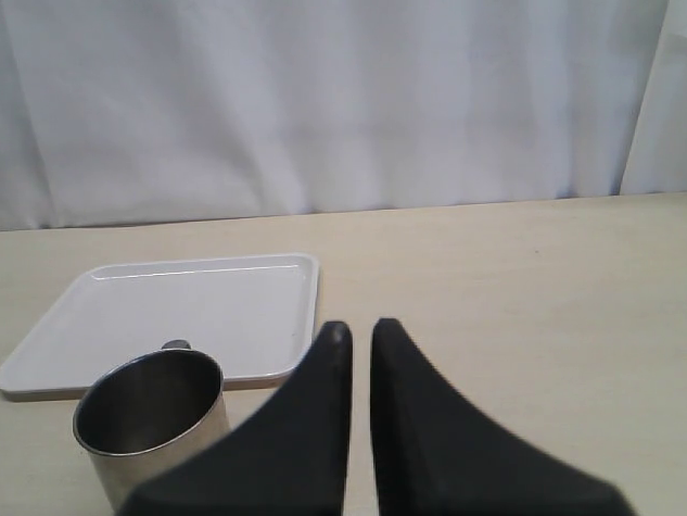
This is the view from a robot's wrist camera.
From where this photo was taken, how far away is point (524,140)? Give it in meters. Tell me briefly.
Along the camera's viewing axis, point (524,140) is 0.679m out.
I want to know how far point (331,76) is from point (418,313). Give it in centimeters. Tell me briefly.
The straight-line distance between point (331,76) and point (418,313) is 30.9cm.
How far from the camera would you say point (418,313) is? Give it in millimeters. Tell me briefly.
From the viewpoint of this photo, point (418,313) is 516mm away.
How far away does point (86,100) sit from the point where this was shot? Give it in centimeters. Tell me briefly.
The distance between the lens and point (86,100) is 65.5cm.
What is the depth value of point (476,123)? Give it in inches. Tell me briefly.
Point (476,123) lies at roughly 26.2in from the camera.
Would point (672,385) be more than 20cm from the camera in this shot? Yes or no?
Yes.
